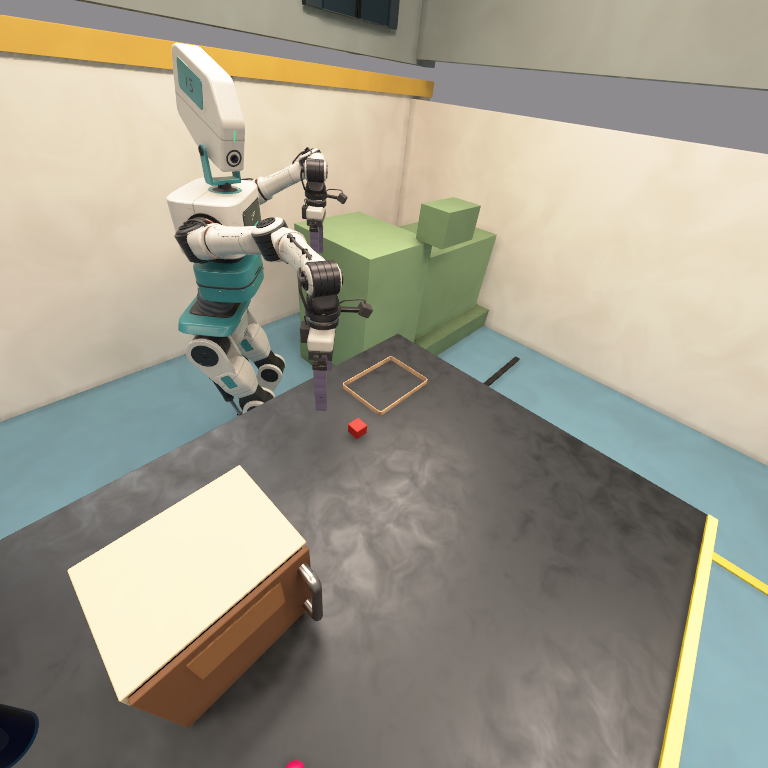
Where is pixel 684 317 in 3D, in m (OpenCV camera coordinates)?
(1.871, -0.414, 2.161)

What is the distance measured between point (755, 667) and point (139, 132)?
353.9 centimetres

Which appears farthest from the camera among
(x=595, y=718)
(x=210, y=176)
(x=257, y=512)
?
(x=210, y=176)

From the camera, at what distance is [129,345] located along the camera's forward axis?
84.37 inches

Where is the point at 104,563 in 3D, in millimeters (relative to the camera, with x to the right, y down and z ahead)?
(-341, 219, 424)

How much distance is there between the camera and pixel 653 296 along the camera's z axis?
2.223m

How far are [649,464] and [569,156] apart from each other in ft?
6.513

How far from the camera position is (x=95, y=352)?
2026 mm

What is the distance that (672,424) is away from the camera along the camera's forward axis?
240.2cm

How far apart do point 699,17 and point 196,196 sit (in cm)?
244.4

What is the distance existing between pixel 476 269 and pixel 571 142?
3.082ft

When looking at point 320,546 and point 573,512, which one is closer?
point 320,546

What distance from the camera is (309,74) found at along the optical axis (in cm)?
209.0

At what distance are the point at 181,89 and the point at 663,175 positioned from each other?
7.815ft

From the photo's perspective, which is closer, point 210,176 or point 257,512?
point 257,512

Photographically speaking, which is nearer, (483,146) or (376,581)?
(376,581)

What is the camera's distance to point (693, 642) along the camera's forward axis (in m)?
0.612

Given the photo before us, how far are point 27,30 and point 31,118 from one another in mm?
287

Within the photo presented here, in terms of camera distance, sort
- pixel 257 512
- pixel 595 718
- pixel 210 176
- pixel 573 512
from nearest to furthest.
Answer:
pixel 257 512 < pixel 595 718 < pixel 573 512 < pixel 210 176

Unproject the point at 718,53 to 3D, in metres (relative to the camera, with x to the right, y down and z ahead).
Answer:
(1.591, -1.572, 1.651)

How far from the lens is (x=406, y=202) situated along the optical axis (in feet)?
10.405

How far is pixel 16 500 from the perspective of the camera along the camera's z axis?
155.9cm

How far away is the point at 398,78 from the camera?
254.5 cm
